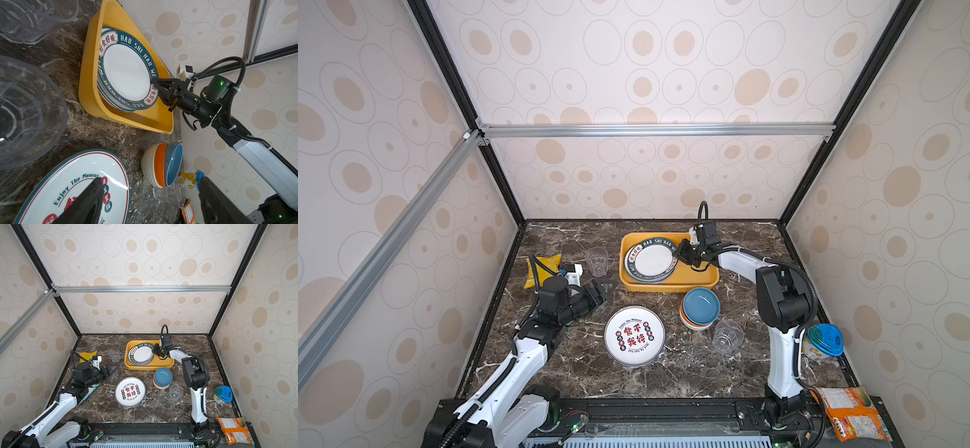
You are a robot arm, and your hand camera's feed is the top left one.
the red-character plate at pixel column 81, row 180 forward offset from the fingertips along the tool axis (centimeters) ... 8.6
left or right from the fingertips to the red-character plate at pixel column 81, row 180 ... left
